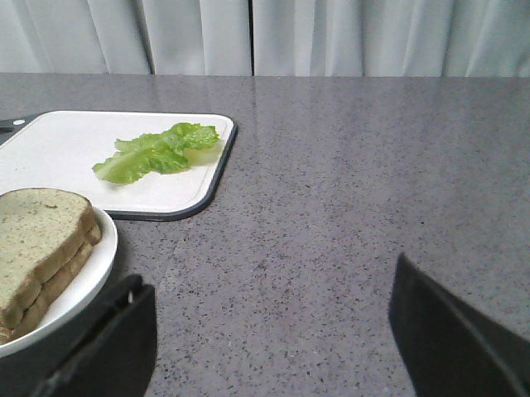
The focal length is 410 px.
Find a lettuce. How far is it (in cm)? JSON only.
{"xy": [158, 152], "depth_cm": 49.1}
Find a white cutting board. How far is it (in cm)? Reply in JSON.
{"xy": [67, 149], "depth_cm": 53.7}
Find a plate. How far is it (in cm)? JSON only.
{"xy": [95, 268], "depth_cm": 35.7}
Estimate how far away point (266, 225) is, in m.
0.408
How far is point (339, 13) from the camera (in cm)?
68.3
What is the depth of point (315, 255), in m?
0.371
